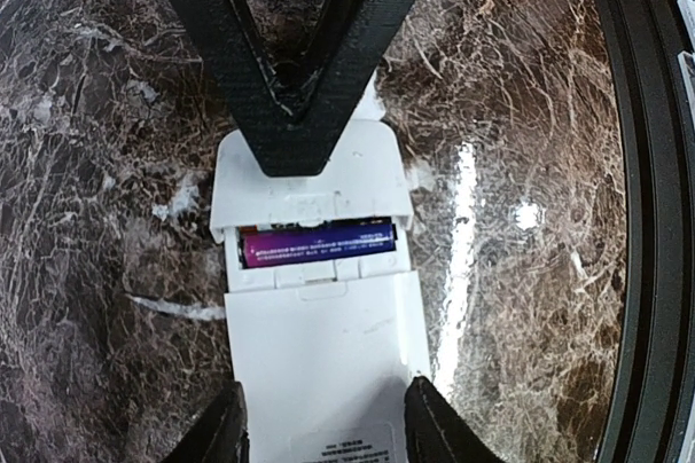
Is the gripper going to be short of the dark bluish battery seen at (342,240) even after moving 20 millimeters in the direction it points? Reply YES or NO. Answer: YES.
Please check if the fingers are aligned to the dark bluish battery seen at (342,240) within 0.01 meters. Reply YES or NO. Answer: NO.
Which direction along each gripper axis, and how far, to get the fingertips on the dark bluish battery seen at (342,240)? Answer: Right: 4 millimeters, up: 30 millimeters, forward: 31 millimeters.
